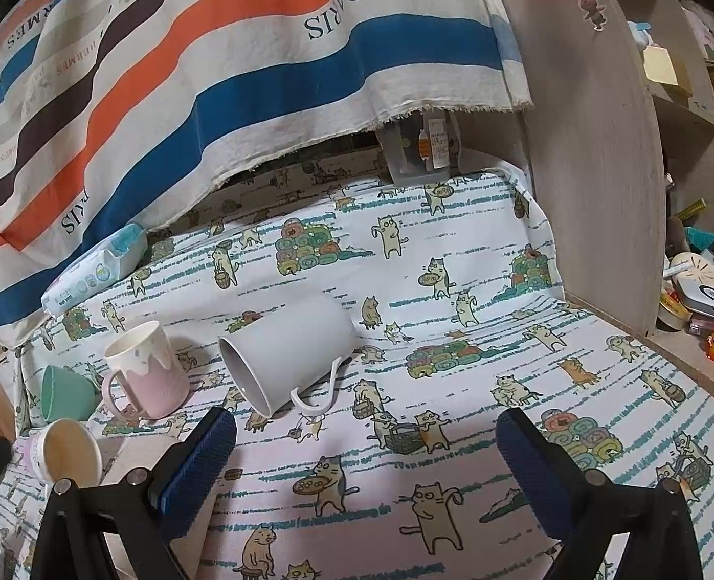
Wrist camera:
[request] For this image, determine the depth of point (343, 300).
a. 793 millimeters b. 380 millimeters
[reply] b
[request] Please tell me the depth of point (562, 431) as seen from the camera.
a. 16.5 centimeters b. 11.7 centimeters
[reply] a
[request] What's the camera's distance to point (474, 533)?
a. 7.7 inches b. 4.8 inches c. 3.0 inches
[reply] b
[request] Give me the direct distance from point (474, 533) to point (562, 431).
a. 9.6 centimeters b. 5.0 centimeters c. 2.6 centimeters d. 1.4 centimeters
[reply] a
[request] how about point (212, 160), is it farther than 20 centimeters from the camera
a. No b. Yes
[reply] b
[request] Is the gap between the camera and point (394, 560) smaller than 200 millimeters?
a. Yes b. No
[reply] a
